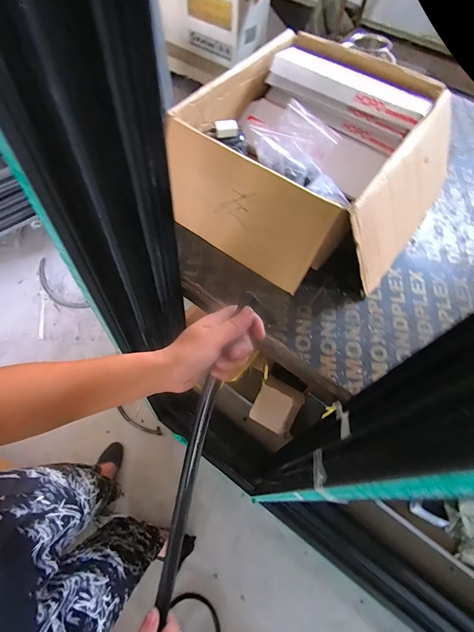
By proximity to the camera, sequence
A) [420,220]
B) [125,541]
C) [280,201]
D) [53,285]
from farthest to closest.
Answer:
[53,285], [125,541], [420,220], [280,201]

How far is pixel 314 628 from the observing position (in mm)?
1052

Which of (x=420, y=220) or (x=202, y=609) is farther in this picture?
(x=202, y=609)

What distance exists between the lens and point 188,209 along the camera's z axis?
69.8 centimetres

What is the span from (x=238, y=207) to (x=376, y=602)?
1424 millimetres

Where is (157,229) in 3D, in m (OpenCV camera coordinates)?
(-0.137, -0.149, 0.524)

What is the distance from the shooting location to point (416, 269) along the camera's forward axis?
0.74 m

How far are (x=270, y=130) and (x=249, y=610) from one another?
1.51m

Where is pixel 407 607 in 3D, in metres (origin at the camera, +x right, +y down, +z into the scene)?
(0.639, 1.092, 1.138)

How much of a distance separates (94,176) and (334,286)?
53.0 cm

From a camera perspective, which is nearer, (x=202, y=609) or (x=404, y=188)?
(x=404, y=188)

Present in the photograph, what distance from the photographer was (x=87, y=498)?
27.00 inches

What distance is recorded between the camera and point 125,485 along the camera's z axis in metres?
1.23

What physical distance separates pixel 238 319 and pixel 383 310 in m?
0.47

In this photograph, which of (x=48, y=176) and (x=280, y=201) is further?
(x=280, y=201)

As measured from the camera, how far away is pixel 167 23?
2102 millimetres

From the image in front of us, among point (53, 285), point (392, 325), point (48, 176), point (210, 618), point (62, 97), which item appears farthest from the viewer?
point (53, 285)

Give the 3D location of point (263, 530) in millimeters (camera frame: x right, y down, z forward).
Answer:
(106, 844, 1198)

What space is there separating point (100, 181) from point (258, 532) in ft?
4.33

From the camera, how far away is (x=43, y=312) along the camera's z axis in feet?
5.08

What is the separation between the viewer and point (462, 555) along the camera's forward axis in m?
1.05

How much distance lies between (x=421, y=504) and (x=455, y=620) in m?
0.44

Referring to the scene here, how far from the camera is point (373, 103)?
0.76m
